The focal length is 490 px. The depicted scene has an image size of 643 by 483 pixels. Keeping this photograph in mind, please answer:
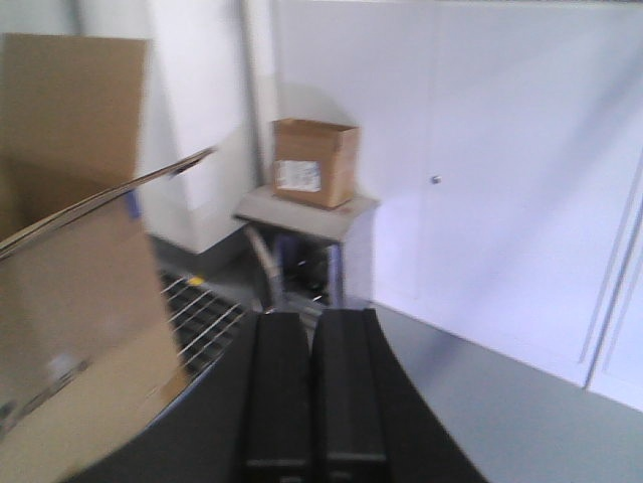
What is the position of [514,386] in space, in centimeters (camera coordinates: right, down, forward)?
(52.7, 43.1, 128.0)

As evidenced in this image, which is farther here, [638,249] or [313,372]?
[638,249]

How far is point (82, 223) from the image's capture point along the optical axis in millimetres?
729

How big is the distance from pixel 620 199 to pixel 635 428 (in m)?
0.56

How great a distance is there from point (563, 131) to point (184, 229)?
1.18 metres

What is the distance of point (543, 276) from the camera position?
1.21 metres

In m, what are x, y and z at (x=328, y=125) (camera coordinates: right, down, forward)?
(0.053, -0.264, 1.405)

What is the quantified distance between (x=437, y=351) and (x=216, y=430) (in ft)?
4.66

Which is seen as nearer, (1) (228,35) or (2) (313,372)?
(2) (313,372)

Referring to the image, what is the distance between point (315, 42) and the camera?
1.32 meters

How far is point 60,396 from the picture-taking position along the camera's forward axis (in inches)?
30.07

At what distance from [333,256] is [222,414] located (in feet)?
4.07

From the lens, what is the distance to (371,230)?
1451 mm

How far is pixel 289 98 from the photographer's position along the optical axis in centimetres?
146.5

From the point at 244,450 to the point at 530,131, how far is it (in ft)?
3.72

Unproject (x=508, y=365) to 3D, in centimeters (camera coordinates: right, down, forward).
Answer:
(53.5, 39.5, 133.8)

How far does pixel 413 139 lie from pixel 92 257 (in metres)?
0.82

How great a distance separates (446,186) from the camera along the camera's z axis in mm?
1261

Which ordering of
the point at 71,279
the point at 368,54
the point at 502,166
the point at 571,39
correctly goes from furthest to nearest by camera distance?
the point at 368,54 > the point at 502,166 > the point at 571,39 > the point at 71,279

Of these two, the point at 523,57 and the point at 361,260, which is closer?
the point at 523,57

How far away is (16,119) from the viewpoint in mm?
1022

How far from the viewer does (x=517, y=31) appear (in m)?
1.00

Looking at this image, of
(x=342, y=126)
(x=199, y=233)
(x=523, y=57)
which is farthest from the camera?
(x=199, y=233)
